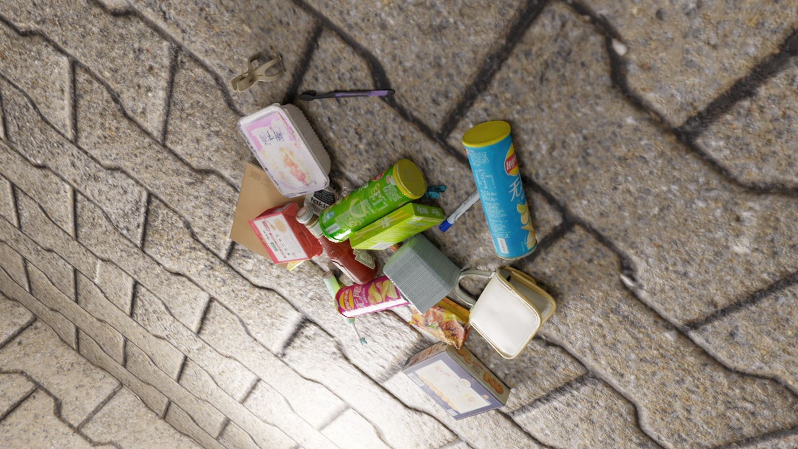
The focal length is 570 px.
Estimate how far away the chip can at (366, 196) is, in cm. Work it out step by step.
Edge pixels: (324, 235), (421, 170)
Real size across the line of sight ≈ 20.5 cm
Size in the image = √((421 - 324)² + (235 - 170)²) = 117 px
Depth = focal length × real size / size in the image = 570 × 20.5 / 117 = 99.9 cm
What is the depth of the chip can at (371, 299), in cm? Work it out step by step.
Edge pixels: (335, 305), (398, 289)
Real size across the line of sight ≈ 13.5 cm
Size in the image = √((398 - 335)² + (305 - 289)²) = 65 px
Depth = focal length × real size / size in the image = 570 × 13.5 / 65 = 118.4 cm
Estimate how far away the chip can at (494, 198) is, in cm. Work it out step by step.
Edge pixels: (484, 121), (515, 258)
Real size across the line of sight ≈ 21.4 cm
Size in the image = √((515 - 484)² + (258 - 121)²) = 140 px
Depth = focal length × real size / size in the image = 570 × 21.4 / 140 = 87.1 cm
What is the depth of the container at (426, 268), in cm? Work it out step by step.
Edge pixels: (399, 247), (447, 295)
Real size across the line of sight ≈ 12.4 cm
Size in the image = √((447 - 399)² + (295 - 247)²) = 68 px
Depth = focal length × real size / size in the image = 570 × 12.4 / 68 = 103.9 cm
